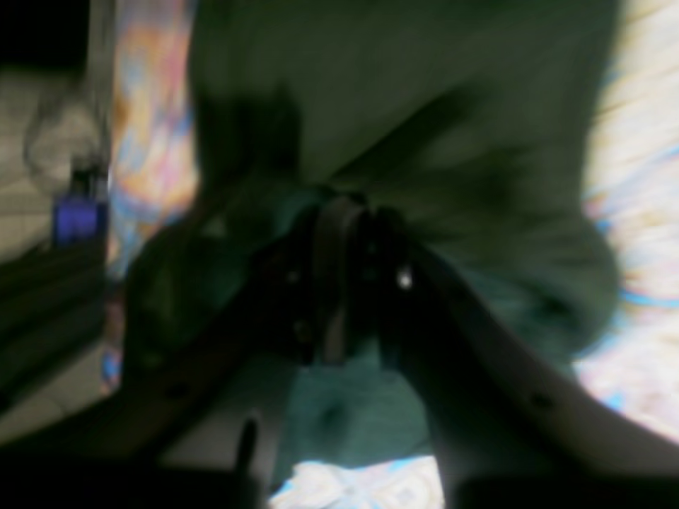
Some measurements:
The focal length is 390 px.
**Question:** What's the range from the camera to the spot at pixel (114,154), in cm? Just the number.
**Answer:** 17.1

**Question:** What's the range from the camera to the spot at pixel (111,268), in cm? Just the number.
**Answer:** 18.5

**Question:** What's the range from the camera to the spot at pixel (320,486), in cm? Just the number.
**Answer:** 22.5

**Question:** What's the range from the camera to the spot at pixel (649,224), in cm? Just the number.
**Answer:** 18.3

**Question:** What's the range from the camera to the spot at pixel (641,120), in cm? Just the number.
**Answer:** 16.8

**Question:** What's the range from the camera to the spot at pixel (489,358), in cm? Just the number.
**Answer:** 6.1

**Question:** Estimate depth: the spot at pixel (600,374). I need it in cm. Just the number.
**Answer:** 20.8

